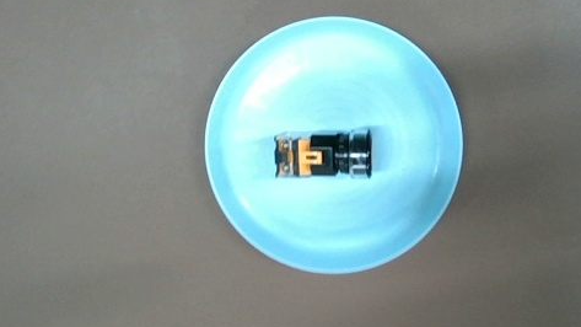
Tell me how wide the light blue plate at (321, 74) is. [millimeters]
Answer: 186 millimeters.
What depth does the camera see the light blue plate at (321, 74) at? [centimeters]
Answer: 34.3 centimeters.
